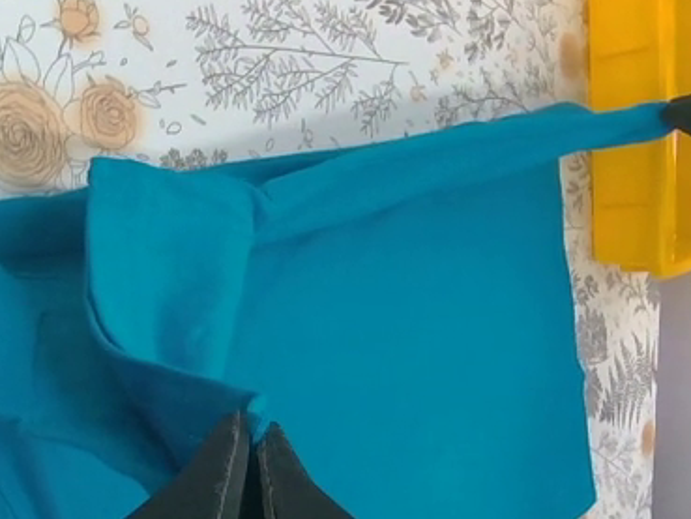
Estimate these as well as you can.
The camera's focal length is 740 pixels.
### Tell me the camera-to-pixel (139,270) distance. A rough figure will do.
Roughly 240 millimeters

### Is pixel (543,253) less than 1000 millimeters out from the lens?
Yes

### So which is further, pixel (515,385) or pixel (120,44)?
Pixel (515,385)

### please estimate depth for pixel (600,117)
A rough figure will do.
Roughly 537 millimeters

